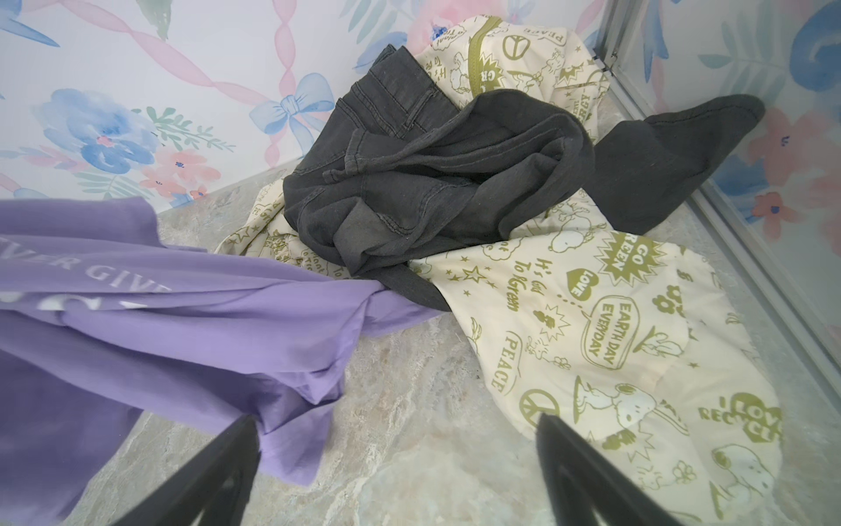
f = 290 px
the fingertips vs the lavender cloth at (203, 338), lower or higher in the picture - Lower.
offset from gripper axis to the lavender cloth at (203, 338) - Left by 0.125 m; down by 0.039 m.
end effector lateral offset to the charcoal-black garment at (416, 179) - Right by 0.021 m.
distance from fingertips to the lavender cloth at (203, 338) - 0.159 m.
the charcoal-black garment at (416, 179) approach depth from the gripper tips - 0.253 m.
